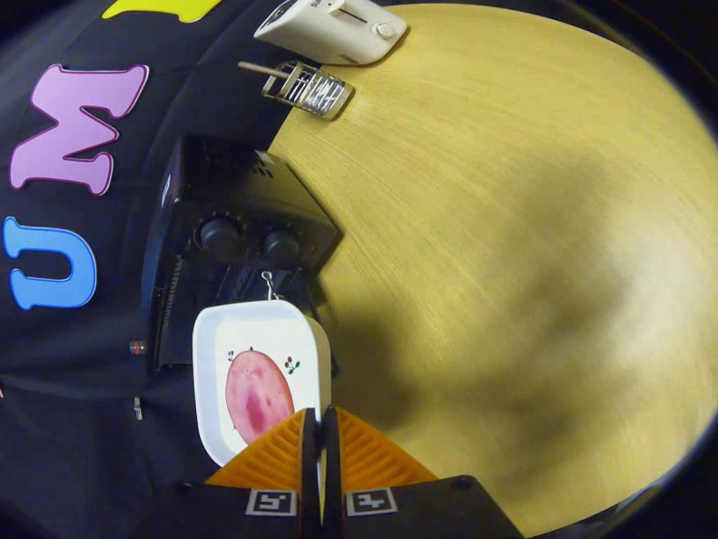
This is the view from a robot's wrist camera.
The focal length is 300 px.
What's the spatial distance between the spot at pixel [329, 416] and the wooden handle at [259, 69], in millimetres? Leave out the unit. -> 504
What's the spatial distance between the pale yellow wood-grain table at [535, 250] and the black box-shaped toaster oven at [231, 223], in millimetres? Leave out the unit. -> 248
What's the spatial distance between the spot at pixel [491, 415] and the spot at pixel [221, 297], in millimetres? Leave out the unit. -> 309
